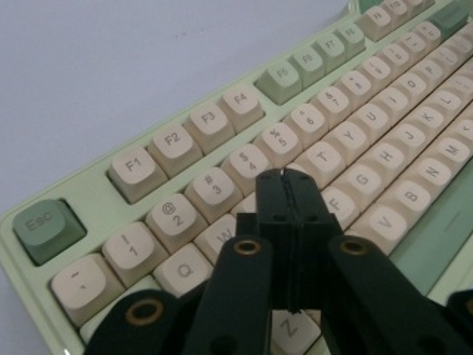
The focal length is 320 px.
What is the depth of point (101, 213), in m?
0.126
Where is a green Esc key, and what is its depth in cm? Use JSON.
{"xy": [49, 230], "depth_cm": 11.2}
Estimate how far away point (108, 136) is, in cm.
18.3
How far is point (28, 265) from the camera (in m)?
0.113
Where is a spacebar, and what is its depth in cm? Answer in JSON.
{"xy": [441, 232], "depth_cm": 12.9}
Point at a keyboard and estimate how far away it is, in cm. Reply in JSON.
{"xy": [405, 107], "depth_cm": 16.6}
